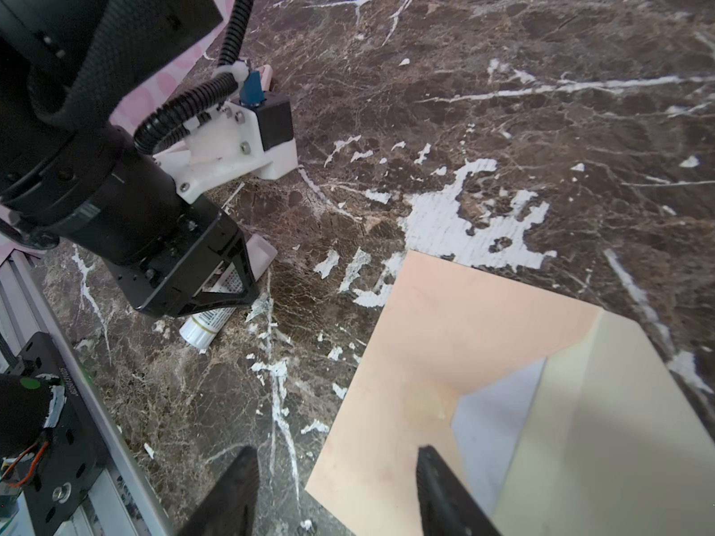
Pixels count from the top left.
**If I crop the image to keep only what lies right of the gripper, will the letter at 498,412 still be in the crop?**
yes

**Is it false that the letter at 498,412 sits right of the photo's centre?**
no

